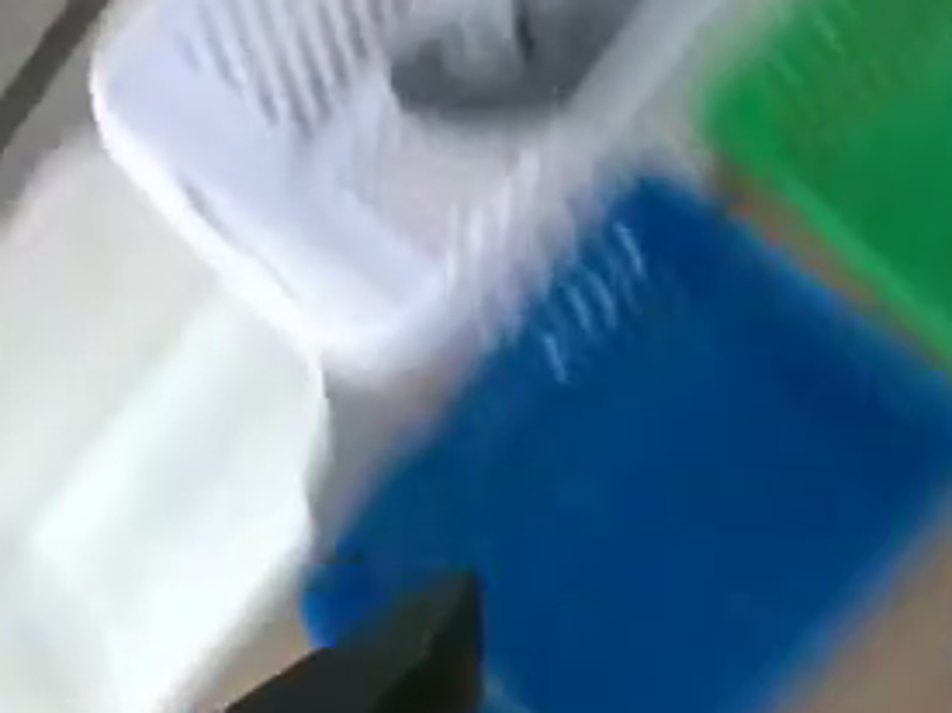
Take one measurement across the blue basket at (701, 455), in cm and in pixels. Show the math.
Real size ≈ 11.2 cm
Opposite edges: (457, 400), (793, 684)
Size in the image = √((793 - 457)² + (684 - 400)²) = 440 px
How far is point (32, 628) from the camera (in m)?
0.402
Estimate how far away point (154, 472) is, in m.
0.397
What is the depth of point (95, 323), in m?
0.373
